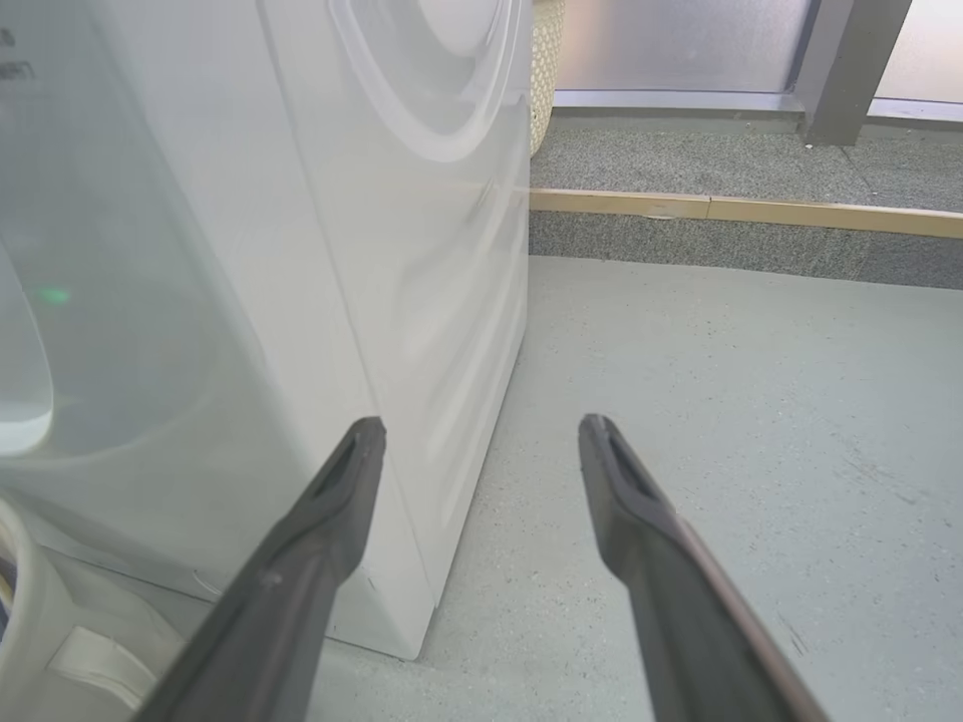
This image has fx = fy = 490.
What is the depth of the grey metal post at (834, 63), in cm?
77.4
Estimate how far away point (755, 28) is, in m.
0.83
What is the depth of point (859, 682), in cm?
37.0
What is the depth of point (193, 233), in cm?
12.3
